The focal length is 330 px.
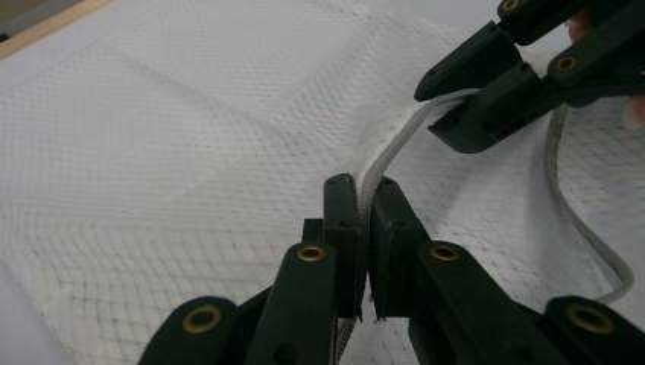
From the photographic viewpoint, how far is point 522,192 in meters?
0.153

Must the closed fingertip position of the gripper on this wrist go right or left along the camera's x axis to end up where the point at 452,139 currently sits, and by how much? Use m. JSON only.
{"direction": "right", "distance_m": 0.043}

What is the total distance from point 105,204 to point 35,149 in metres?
0.079

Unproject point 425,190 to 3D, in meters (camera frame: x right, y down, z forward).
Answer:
(0.049, 0.004, 0.158)

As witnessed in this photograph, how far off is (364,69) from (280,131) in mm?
73

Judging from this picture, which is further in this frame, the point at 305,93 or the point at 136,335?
the point at 305,93

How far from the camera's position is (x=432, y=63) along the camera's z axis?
212 millimetres

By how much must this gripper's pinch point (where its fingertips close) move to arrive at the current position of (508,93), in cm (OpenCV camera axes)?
(5.5, -3.8, 0.0)

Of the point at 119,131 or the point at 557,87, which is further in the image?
the point at 119,131

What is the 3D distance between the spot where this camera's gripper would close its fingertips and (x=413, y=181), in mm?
60

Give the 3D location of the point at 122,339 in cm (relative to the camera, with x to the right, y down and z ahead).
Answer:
(-8.2, 6.4, 13.4)

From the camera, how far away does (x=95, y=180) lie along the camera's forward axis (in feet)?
0.614

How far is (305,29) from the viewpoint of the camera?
0.826 feet

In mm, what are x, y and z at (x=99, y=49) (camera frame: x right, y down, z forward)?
(-184, -110, 271)

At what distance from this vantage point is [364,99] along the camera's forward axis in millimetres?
200

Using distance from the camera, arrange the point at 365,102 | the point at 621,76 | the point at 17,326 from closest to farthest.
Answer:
the point at 621,76 < the point at 17,326 < the point at 365,102

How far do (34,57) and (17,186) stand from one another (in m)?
0.152

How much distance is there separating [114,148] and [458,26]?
24.2 cm

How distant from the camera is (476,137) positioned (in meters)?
0.129

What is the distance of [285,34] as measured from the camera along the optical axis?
0.251 m

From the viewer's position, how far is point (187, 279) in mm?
147

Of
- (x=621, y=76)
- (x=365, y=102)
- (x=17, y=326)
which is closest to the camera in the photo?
(x=621, y=76)

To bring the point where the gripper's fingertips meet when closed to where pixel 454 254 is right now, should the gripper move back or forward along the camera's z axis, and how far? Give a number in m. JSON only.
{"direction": "back", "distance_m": 0.044}

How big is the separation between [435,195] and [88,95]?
9.64 inches

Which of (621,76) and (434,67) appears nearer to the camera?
(621,76)

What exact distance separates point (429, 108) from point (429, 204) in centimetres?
5.0

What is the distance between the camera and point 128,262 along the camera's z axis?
0.506 ft
